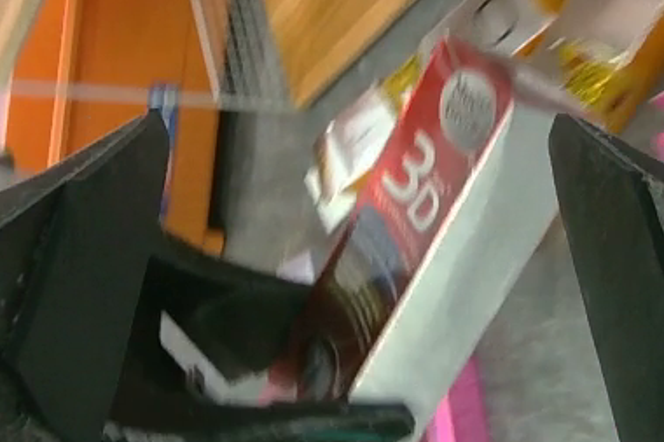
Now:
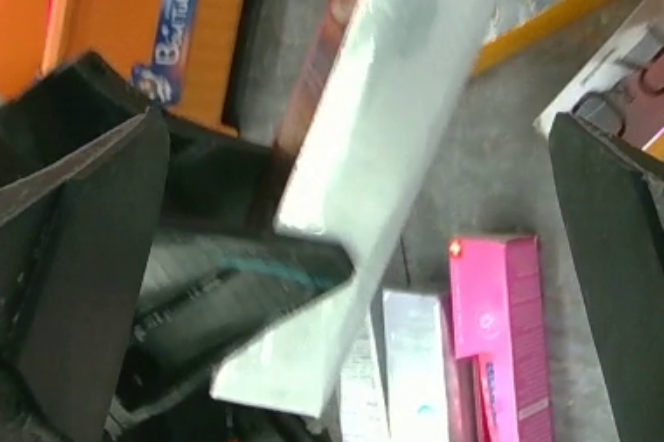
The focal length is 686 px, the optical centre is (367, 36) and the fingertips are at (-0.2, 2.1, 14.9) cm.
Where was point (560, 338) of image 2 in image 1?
[494, 393]
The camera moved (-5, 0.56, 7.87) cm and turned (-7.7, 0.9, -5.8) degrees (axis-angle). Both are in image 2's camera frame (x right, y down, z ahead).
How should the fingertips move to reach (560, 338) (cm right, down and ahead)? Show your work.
Same point in image 1: (494, 393)
Lens distortion: small
Corrected for the turn = (494, 393) rotated by (7.7, -0.9, 5.8) degrees = (446, 292)
Shift in x = 446 - 560 = -114 px
Pixels from centre = 446 - 367 = 79 px
Depth = (focal length × move right - pixels from centre × move ahead) / shift = (686 × (-5) - 79 × 7.87) / (-114) = (-3430 - 621.73) / (-114) = -4051.73 / (-114) = 35.5 cm
Right of the camera ≈ 10.1 cm
Down from the camera ≈ 15.8 cm
From the fingertips = (right, down, depth) - fingertips = (10.1, 15.8, 35.5) - (-0.2, 2.1, 14.9) = (10.3, 13.7, 20.6) cm
Between the fingers? no
